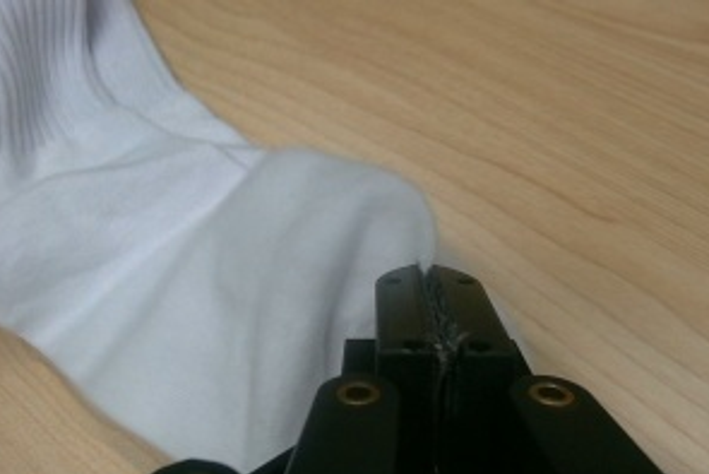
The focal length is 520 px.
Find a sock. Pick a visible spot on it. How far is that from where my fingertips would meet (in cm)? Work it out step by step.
Where the fingertips would meet: pixel (413, 318), depth ≈ 11.2 cm
Sock: pixel (179, 263), depth ≈ 16.0 cm
Forward = object depth - fingertip depth = 16.0 - 11.2 = 4.8 cm
Right of the fingertips ≈ -6.8 cm
Down from the fingertips ≈ -1.4 cm
Straight-line distance = √(forward² + right² + down²) = √(4.8² + (-6.8)² + (-1.4)²) = 8.4 cm
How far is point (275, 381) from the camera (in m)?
0.129
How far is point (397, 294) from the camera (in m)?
0.097
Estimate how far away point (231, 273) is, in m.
0.154
